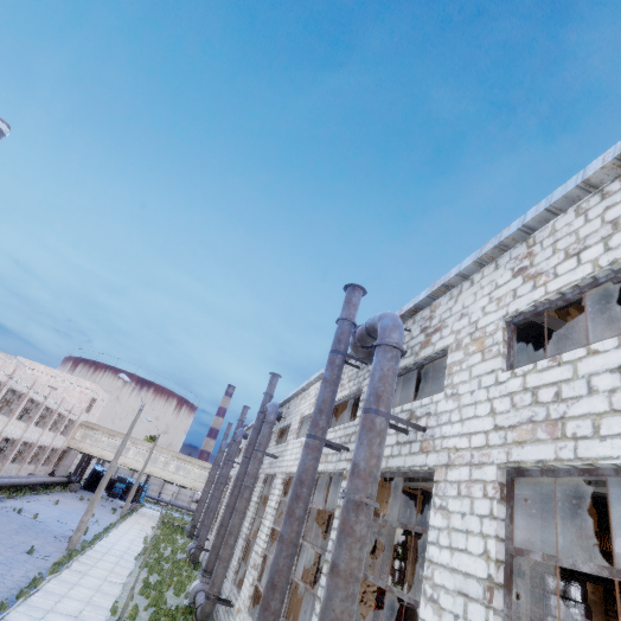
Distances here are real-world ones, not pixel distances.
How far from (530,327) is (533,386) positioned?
487cm

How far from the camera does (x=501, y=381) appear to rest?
20.8 ft

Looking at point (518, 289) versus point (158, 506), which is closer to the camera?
point (518, 289)

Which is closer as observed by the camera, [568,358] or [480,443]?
[568,358]

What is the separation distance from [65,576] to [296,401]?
44.5 feet

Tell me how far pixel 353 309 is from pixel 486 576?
8.92 metres

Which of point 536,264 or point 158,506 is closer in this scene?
point 536,264

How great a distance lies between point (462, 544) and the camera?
5839 millimetres

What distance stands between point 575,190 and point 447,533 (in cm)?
584

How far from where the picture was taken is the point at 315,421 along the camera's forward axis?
1154 cm

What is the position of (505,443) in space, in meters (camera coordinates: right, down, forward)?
(2.90, 1.98, 5.78)

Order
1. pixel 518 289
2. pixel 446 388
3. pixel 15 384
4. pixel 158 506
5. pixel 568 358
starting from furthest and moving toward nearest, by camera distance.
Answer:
pixel 158 506, pixel 15 384, pixel 446 388, pixel 518 289, pixel 568 358

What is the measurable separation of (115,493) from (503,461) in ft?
212

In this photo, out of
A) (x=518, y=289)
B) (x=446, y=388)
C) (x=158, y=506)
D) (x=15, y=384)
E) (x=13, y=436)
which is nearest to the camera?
(x=518, y=289)

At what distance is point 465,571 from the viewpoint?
221 inches

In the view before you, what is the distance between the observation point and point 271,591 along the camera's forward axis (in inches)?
377

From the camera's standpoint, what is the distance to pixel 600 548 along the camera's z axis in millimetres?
20092

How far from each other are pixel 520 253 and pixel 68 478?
57437 mm

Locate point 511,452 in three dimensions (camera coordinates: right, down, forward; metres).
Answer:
(2.90, 2.04, 5.61)

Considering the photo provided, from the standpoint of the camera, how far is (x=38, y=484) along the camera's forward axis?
38.4 metres

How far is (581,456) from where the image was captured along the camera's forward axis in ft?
15.1

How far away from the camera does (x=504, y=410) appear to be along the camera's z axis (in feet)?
19.8

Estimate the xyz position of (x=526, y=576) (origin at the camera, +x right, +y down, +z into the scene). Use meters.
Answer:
(3.23, 3.96, 5.87)
